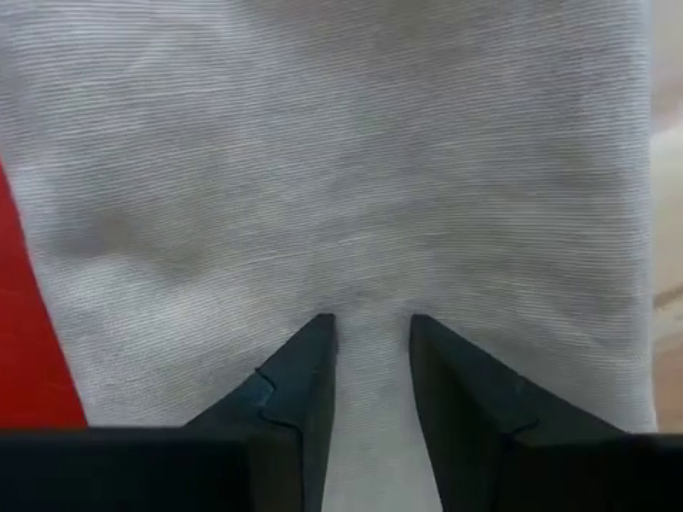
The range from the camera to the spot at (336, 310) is 11 centimetres.
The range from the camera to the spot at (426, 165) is 11 centimetres.
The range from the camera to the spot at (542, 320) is 12 centimetres.
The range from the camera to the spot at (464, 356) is 8 centimetres.
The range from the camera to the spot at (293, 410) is 6 centimetres.
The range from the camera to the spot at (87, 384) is 10 centimetres.
